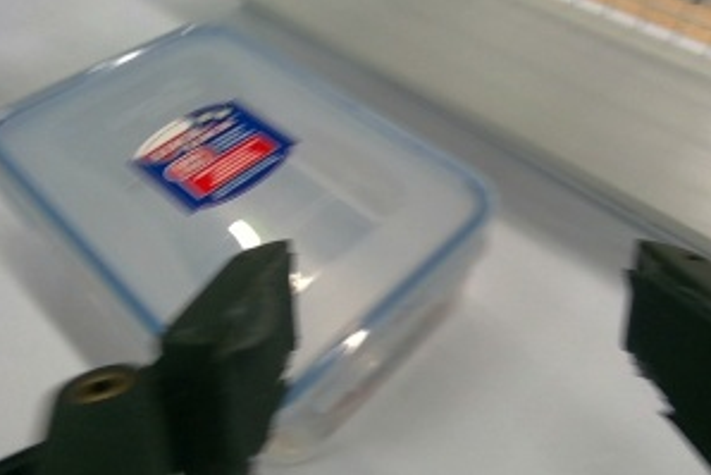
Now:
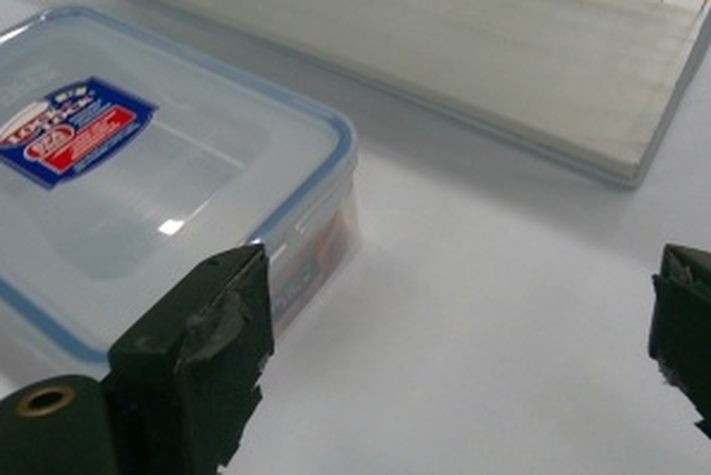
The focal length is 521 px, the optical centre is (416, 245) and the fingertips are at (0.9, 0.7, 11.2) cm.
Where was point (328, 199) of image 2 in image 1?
[460, 267]
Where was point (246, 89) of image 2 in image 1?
[383, 136]
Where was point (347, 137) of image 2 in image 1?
[483, 203]
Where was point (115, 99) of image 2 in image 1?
[257, 126]
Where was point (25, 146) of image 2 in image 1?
[166, 165]
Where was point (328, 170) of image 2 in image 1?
[464, 237]
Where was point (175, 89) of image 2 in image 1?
[314, 126]
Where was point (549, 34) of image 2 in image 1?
[666, 108]
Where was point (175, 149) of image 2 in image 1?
[310, 192]
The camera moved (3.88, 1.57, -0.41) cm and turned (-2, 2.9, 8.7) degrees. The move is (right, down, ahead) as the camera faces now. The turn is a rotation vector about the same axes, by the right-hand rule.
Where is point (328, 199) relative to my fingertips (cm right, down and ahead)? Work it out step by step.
In image 1: (460, 267)
Lens distortion: small
Without the rotation = (460, 267) rotated by (2, -2.9, -8.7) degrees = (435, 244)
Shift in x = 435 - 328 = 107 px
Pixels from centre = 435 - 416 = 19 px
Depth = (focal length * move right - pixels from centre * move ahead) / shift = (521 * 3.88 - 19 * (-0.41)) / 107 = (2021.48 - (-7.79)) / 107 = 2029.27 / 107 = 19.0 cm
Right of the camera = (x - centre x) * depth / focal length = (328 - 416) * 19.0 / 521 = -3.2 cm
Down from the camera = (y - centre y) * depth / focal length = (199 - 245) * 19.0 / 521 = -1.7 cm
From the fingertips = (right, down, depth) - fingertips = (-3.2, -1.7, 19.0) - (0.9, 0.7, 11.2) = (-4.1, -2.4, 7.8) cm
Would closing now pinch that exact spot? no
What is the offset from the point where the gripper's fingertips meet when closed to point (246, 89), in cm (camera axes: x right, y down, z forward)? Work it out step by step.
In image 1: (383, 136)
Lens distortion: small
Without the rotation = (383, 136) rotated by (2, -2.9, -8.7) degrees = (338, 125)
Shift in x = 338 - 246 = 92 px
Pixels from centre = 338 - 416 = -78 px
Depth = (focal length * move right - pixels from centre * move ahead) / shift = (521 * 3.88 - (-78) * (-0.41)) / 92 = (2021.48 - 31.98) / 92 = 1989.5 / 92 = 21.6 cm
Right of the camera = (x - centre x) * depth / focal length = (246 - 416) * 21.6 / 521 = -7.0 cm
Down from the camera = (y - centre y) * depth / focal length = (89 - 245) * 21.6 / 521 = -6.5 cm
From the fingertips = (right, down, depth) - fingertips = (-7.0, -6.5, 21.6) - (0.9, 0.7, 11.2) = (-7.9, -7.2, 10.4) cm
Would closing now pinch that exact spot? no
